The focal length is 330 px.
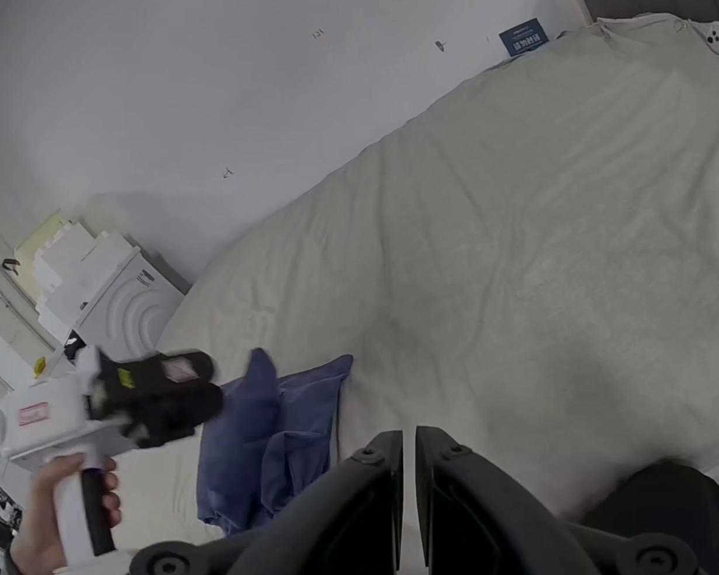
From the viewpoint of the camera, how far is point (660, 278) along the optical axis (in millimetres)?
186

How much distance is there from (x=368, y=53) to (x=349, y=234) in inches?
33.20

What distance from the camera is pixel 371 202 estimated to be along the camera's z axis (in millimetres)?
651

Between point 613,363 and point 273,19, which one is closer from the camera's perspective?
point 613,363

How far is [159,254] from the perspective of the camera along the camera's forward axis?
5.166 ft

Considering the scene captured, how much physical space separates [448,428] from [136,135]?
1.65 meters

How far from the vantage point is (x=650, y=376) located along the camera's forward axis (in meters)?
0.16

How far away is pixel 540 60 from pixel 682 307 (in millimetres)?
905

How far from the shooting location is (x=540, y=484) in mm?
167

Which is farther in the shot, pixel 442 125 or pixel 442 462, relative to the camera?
pixel 442 125

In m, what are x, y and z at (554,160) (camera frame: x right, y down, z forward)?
(0.255, -0.173, 0.369)

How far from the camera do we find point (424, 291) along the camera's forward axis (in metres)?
0.37

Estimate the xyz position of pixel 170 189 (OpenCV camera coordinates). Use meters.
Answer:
(-0.887, -0.445, 1.354)

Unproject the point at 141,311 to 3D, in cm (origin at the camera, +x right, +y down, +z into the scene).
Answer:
(-98.2, 10.5, 129.1)

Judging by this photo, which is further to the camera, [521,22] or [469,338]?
[521,22]

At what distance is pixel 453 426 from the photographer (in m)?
0.24

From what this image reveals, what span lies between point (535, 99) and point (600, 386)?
605 mm

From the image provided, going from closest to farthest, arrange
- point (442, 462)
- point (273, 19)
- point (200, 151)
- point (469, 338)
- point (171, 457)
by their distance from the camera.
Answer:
point (442, 462) < point (469, 338) < point (171, 457) < point (273, 19) < point (200, 151)

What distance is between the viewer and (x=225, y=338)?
660mm

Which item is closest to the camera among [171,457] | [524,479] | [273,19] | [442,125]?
[524,479]

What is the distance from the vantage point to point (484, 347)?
26.7 cm

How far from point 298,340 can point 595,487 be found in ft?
1.31

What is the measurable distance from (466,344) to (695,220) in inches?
9.73
